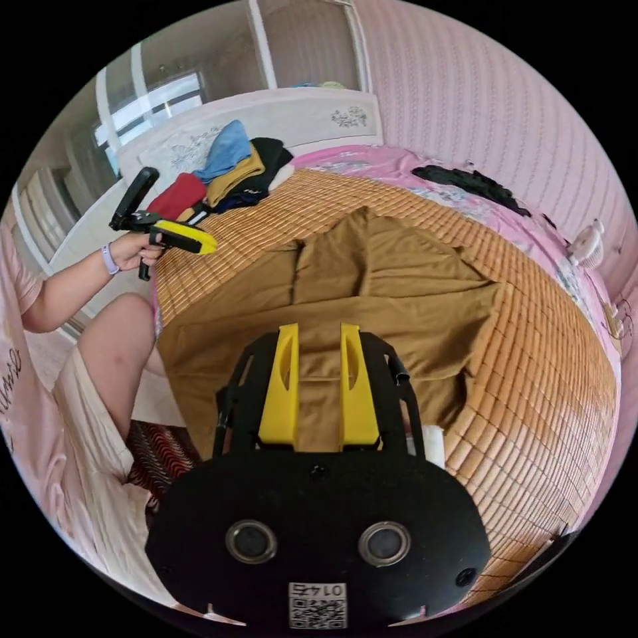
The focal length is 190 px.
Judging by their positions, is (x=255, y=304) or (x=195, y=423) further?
(x=255, y=304)

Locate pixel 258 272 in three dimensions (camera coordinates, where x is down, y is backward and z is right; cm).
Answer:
(-11.6, -38.1, -13.1)

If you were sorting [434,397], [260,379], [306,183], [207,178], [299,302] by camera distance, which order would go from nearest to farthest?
[260,379], [434,397], [299,302], [207,178], [306,183]

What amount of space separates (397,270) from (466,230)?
33.9cm

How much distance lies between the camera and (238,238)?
0.473 metres

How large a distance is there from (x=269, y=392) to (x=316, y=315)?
23.9 centimetres

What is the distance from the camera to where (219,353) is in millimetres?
289

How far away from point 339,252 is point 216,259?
1.066ft

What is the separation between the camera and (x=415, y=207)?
1.595 ft

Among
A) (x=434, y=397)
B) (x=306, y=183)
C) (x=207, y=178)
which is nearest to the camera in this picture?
(x=434, y=397)

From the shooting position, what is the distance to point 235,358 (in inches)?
11.06

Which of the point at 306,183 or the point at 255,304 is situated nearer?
the point at 255,304

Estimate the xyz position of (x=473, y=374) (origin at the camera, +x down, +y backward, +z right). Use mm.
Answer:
(75, -225, 238)

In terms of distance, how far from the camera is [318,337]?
0.942 ft

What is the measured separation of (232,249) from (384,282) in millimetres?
394

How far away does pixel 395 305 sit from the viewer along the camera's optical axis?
0.305 meters

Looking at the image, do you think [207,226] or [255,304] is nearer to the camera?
[255,304]

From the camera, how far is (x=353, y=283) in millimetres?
336

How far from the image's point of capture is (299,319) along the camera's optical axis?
30.6 cm

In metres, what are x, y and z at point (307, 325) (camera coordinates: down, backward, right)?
(0.000, -0.299, -0.020)

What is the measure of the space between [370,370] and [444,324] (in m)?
0.270

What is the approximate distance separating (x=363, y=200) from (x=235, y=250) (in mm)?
428

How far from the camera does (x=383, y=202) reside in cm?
50.7
